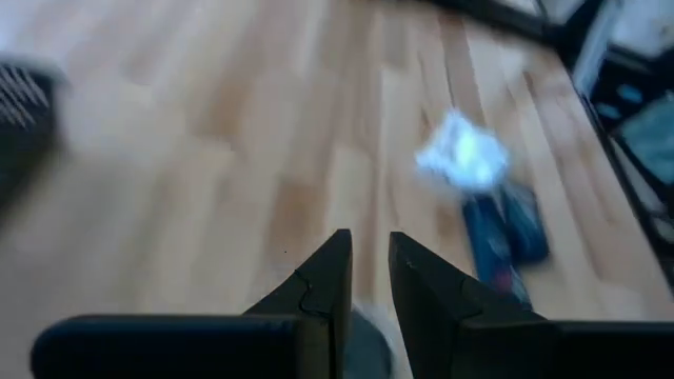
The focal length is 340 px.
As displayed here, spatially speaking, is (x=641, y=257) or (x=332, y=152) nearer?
(x=332, y=152)

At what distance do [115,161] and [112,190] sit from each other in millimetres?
25

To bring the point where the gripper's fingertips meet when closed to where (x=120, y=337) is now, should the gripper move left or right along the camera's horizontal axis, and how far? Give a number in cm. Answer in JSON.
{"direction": "left", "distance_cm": 3.3}

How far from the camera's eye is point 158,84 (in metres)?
0.30

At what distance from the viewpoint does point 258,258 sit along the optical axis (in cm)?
24.1

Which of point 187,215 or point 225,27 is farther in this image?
point 225,27

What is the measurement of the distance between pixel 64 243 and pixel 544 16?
73.6 cm

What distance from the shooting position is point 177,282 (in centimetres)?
21.7

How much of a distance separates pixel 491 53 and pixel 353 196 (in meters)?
0.37

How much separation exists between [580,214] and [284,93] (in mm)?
340

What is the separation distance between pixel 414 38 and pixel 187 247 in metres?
0.40

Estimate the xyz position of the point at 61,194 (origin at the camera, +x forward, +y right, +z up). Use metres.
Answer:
(0.226, -0.186, -0.001)

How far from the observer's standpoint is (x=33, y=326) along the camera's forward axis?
184mm

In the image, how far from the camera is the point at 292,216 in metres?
0.27

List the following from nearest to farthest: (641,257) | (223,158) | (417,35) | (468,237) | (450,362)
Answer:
(450,362), (223,158), (468,237), (641,257), (417,35)

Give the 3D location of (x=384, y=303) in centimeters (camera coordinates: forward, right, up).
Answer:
(24.9, 3.3, -8.1)

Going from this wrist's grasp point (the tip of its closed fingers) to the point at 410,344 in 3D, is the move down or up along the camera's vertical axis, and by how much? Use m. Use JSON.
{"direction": "down", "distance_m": 0.018}

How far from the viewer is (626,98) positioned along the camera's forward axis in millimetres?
627

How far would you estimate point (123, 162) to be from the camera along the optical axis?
0.25 m

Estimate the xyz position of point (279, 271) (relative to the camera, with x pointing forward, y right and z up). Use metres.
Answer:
(0.240, -0.042, -0.055)

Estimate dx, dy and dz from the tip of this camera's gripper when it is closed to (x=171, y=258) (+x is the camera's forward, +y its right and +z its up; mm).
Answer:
(114, -121, -24)

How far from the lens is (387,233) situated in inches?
11.13

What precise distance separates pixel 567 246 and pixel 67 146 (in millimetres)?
439

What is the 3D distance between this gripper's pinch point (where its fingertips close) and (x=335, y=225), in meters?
0.16

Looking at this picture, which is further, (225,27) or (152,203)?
(225,27)

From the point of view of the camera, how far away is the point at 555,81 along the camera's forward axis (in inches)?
20.44

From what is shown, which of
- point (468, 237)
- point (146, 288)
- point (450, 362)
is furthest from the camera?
point (468, 237)
